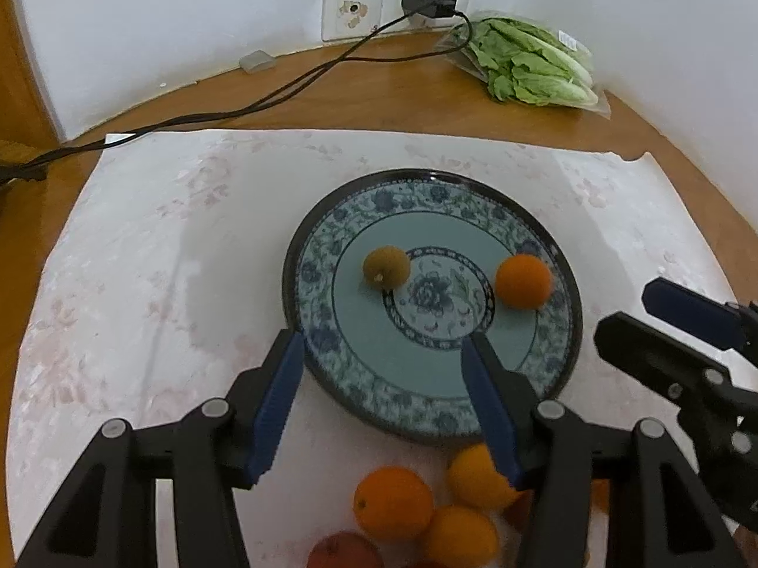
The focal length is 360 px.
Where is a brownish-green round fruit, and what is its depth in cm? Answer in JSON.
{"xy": [386, 267], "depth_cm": 19.0}
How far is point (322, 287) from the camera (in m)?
0.195
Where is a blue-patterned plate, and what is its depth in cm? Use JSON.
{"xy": [312, 220], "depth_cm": 20.8}
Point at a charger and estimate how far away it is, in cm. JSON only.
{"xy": [429, 0], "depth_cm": 37.9}
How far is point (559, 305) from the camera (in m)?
0.202
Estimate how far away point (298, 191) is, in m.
0.247
